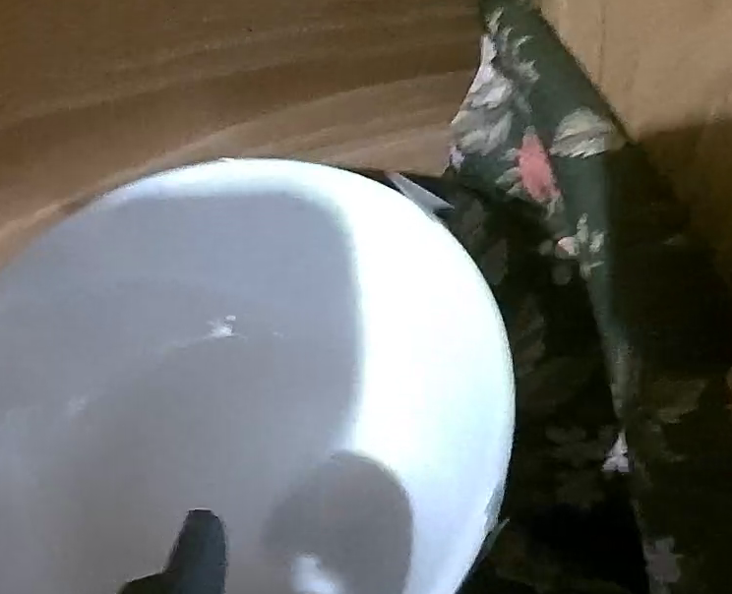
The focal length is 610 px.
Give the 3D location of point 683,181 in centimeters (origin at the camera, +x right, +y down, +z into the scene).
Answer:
(6.4, -2.5, 11.0)

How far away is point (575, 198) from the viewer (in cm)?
11.8

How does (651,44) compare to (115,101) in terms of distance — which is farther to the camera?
(115,101)

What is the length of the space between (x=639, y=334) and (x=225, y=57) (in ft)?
0.42

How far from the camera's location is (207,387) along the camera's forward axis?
15.5cm

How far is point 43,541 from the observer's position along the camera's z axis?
0.13 meters

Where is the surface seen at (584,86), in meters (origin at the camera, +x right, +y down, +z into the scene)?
(0.050, -0.049, 0.127)

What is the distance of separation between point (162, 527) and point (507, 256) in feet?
0.40

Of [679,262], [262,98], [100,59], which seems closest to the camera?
[679,262]

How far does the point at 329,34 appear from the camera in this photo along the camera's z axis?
0.16m

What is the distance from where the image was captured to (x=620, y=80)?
0.402ft

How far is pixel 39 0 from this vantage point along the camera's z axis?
13.0cm

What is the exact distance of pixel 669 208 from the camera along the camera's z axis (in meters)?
0.11

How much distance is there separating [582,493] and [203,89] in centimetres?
14.7

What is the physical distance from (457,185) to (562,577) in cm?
12.4

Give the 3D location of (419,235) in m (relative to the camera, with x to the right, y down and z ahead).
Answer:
(0.011, -0.013, 0.126)

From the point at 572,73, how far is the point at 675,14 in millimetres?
35

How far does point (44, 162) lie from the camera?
0.543 feet

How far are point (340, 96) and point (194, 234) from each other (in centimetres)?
6.1

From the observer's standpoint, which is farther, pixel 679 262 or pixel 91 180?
pixel 91 180

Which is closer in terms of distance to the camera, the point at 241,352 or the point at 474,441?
the point at 474,441

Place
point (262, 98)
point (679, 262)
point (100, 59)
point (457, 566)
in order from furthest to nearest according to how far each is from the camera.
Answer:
point (262, 98) > point (100, 59) > point (679, 262) > point (457, 566)

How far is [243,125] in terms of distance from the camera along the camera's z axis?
177mm
